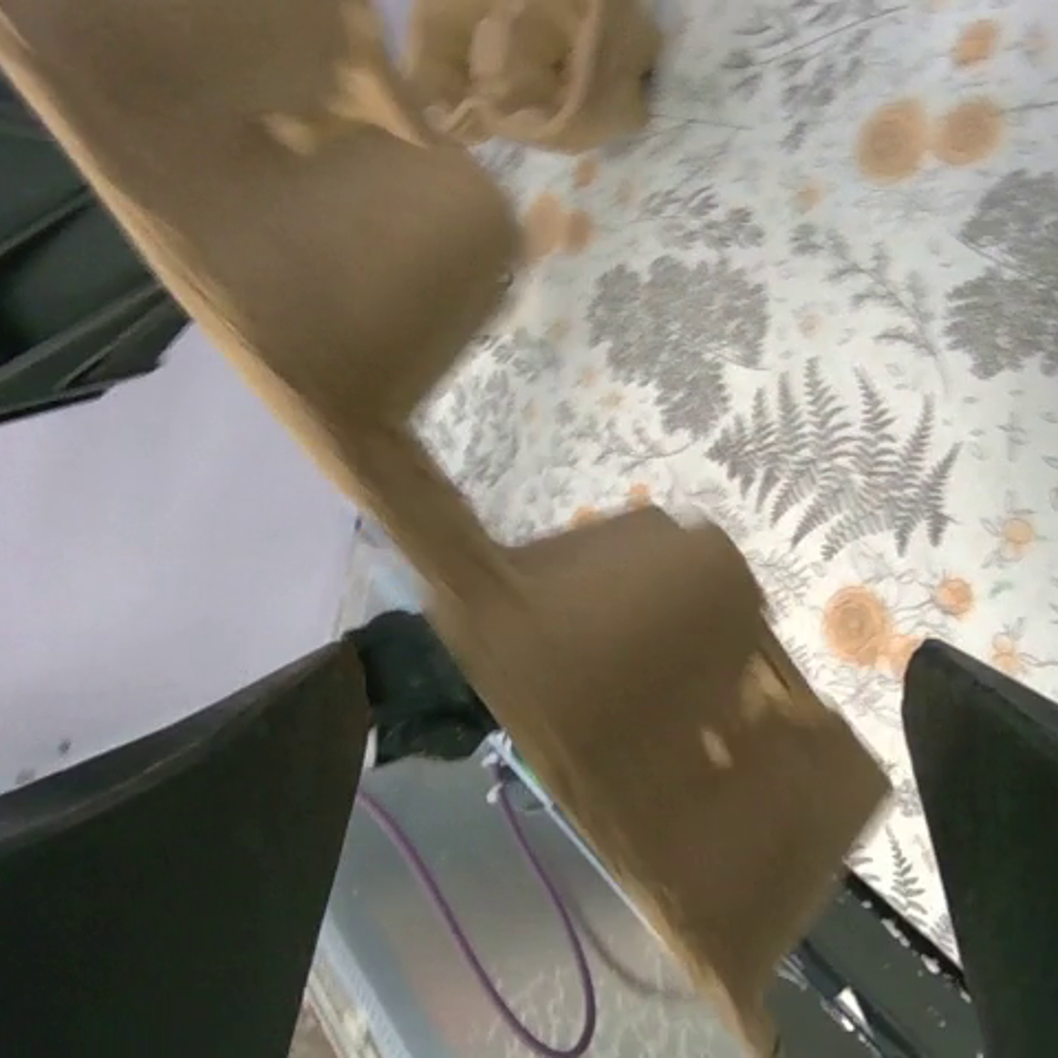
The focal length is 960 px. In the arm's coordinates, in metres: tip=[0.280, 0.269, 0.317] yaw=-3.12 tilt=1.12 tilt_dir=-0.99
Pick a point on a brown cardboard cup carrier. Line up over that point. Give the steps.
Brown cardboard cup carrier: pixel (322, 230)
Going straight down, the gripper lands at: (634, 657)
Error right in the picture ≈ -0.012 m
Error up in the picture ≈ 0.060 m
Picture right, in the arm's axes = (cos(yaw), sin(yaw)) = (cos(-3.12), sin(-3.12)) = (-1.000, -0.022)
Picture up, in the arm's axes = (-sin(yaw), cos(yaw)) = (0.022, -1.000)
Move = error right * picture right + error up * picture up = -0.012 * (-1.000, -0.022) + 0.060 * (0.022, -1.000) = (0.013, -0.060) m
Goal = tip + move = (0.280, 0.269) + (0.013, -0.060) = (0.293, 0.209) m
Length of the move = sqrt(0.013^2 + (-0.060)^2) = 0.061 m
Lined up already (within 0.02 m)? 0.061 >= 0.02, so no
